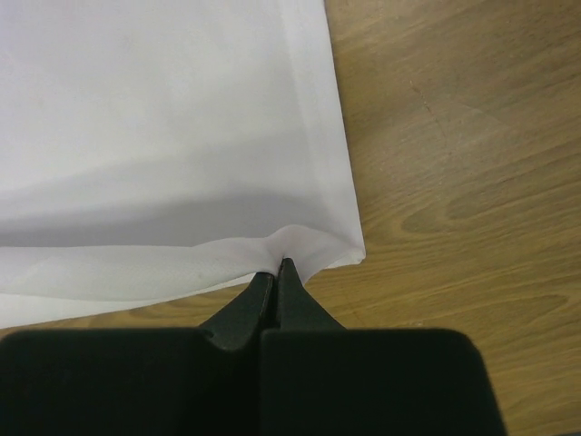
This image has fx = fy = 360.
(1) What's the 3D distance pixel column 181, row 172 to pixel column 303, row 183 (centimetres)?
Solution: 6.5 centimetres
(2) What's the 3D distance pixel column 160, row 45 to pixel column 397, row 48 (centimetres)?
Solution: 10.8 centimetres
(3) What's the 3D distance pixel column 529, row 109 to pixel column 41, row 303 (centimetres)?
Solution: 30.7 centimetres
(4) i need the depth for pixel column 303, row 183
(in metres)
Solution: 0.185 metres
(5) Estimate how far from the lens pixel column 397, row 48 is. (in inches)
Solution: 6.1 inches
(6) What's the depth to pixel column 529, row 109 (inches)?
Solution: 6.4 inches
